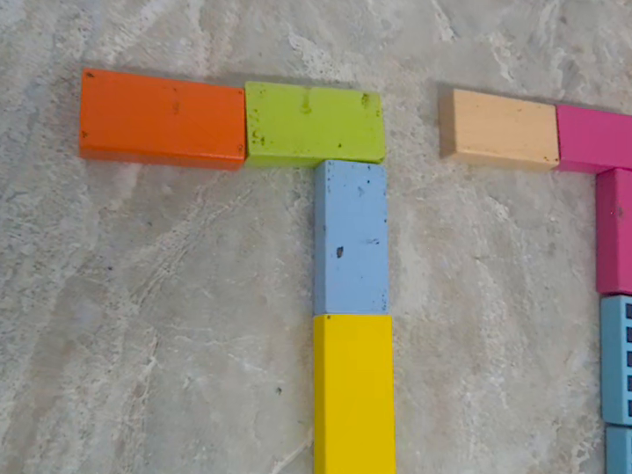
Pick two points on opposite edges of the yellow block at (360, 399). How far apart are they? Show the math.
Actual size: about 3.2 cm
Opposite edges: (315, 399), (393, 399)
Size in pixels = 393 - 315 = 78 px
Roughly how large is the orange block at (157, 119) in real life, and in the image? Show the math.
Actual size: about 6.1 cm
Opposite edges: (80, 113), (246, 126)
Size in pixels = sqrt((246 - 80)^2 + (126 - 113)^2) = 167 px
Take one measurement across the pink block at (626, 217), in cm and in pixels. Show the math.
Actual size: about 6.1 cm
Opposite edges: (626, 169), (628, 294)
Size in pixels = sqrt((628 - 626)^2 + (294 - 169)^2) = 125 px
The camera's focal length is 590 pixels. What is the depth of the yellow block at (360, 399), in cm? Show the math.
Distance from the camera = focal length * actual size / size in pixels = 590 * 3.2 / 78 = 24.2 cm
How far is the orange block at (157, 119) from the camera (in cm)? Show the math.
Distance from the camera = focal length * actual size / size in pixels = 590 * 6.1 / 167 = 21.6 cm
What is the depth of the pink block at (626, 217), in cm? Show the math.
Distance from the camera = focal length * actual size / size in pixels = 590 * 6.1 / 125 = 28.8 cm
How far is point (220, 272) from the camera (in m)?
0.239
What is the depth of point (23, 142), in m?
0.221
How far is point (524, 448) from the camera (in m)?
0.274
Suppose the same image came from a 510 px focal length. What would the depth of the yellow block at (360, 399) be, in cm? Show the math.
Distance from the camera = focal length * actual size / size in pixels = 510 * 3.2 / 78 = 20.9 cm
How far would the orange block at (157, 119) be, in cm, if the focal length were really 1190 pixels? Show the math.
Distance from the camera = focal length * actual size / size in pixels = 1190 * 6.1 / 167 = 43.5 cm
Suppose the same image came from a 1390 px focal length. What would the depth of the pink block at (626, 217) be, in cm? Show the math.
Distance from the camera = focal length * actual size / size in pixels = 1390 * 6.1 / 125 = 67.8 cm
